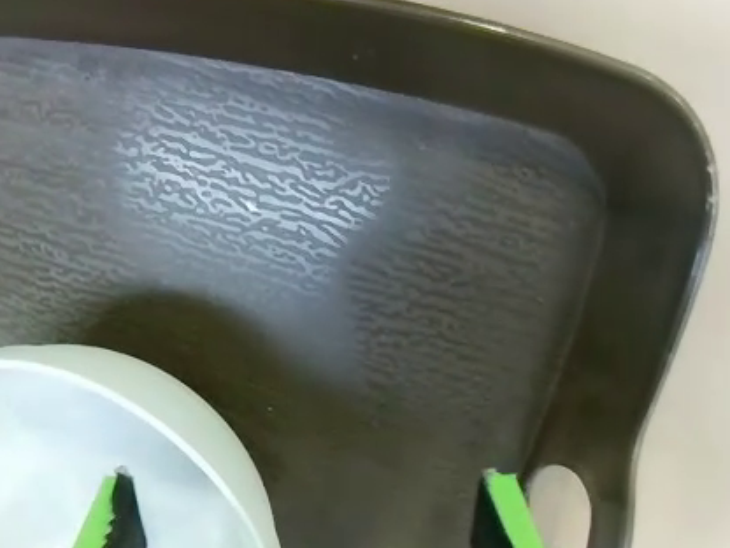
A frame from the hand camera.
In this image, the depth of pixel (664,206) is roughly 14 cm.
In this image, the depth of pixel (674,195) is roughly 14 cm.
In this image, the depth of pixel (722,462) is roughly 17 cm.
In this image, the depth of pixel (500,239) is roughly 16 cm.
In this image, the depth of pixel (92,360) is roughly 13 cm.
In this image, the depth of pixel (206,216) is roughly 16 cm.
